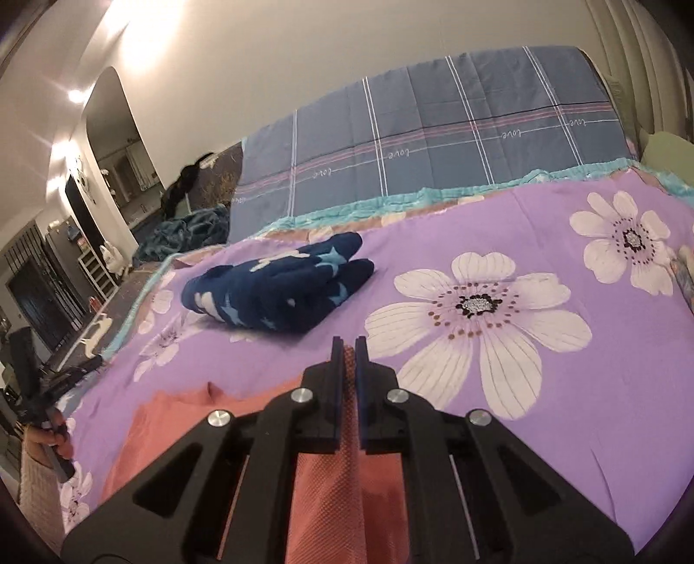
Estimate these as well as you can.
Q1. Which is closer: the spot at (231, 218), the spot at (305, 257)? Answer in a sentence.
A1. Between the spot at (231, 218) and the spot at (305, 257), the one that comes first in depth is the spot at (305, 257).

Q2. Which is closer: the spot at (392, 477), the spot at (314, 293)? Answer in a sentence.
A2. Between the spot at (392, 477) and the spot at (314, 293), the one that comes first in depth is the spot at (392, 477).

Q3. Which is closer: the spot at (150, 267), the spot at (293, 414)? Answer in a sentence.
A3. Between the spot at (150, 267) and the spot at (293, 414), the one that comes first in depth is the spot at (293, 414).

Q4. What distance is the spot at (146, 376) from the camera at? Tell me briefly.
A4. The spot at (146, 376) lies at roughly 380mm from the camera.

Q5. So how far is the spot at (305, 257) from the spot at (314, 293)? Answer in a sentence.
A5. The actual distance between the spot at (305, 257) and the spot at (314, 293) is close to 60mm.

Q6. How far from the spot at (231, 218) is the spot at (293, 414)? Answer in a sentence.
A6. Between the spot at (293, 414) and the spot at (231, 218), the distance is 972mm.

